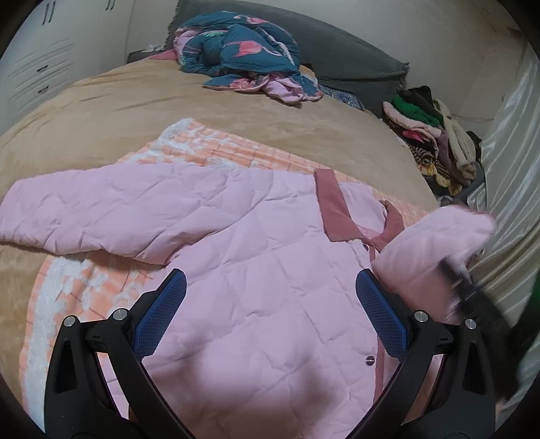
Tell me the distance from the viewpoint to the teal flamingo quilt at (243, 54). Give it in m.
~0.718 m
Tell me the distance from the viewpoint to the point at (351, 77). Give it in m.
~1.352 m
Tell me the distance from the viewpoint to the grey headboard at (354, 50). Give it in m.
~1.220 m
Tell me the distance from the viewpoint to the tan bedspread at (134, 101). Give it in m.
~0.519 m
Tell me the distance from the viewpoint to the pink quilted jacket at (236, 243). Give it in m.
~0.254 m
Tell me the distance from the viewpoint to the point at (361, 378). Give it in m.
~0.175 m
